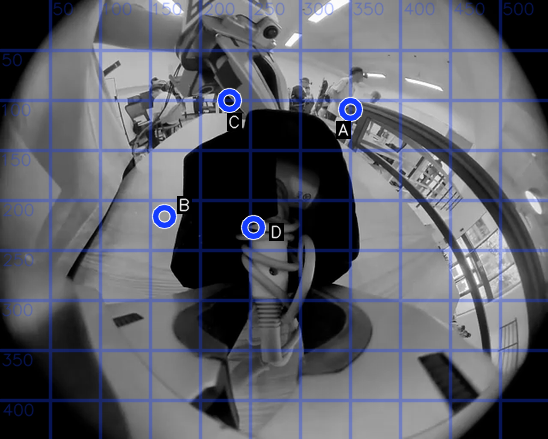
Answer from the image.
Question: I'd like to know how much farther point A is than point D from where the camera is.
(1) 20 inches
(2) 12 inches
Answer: 1

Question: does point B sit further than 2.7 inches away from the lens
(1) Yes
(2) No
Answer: 1

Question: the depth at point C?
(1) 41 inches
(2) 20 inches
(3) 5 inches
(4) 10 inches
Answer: 3

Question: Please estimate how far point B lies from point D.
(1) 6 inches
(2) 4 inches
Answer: 1

